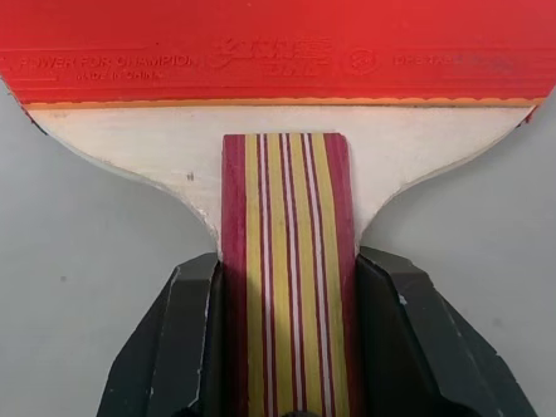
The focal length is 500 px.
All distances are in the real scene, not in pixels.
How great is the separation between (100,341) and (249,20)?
0.08m

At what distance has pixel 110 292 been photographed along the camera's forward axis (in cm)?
10.3

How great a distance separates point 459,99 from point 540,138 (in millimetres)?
31

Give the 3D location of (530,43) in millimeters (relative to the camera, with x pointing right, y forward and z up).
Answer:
(56, 117, 37)

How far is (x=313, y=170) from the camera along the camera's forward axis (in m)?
0.10

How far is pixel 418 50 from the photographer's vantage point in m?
0.11

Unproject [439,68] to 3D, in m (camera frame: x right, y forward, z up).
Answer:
(0.035, 0.112, 0.030)

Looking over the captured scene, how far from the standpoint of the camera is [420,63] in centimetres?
11.2

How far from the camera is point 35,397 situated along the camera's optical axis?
93 millimetres

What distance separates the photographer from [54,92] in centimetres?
10.1

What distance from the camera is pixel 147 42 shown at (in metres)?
0.11

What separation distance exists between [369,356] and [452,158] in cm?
4.7

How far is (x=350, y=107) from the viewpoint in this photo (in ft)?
0.35

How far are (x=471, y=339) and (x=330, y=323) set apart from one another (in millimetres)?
22

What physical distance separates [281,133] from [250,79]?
0.050 feet

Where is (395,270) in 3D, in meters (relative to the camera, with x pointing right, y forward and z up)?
(0.018, 0.081, -0.010)

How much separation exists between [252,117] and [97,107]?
0.107 feet

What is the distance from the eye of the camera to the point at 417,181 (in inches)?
4.06
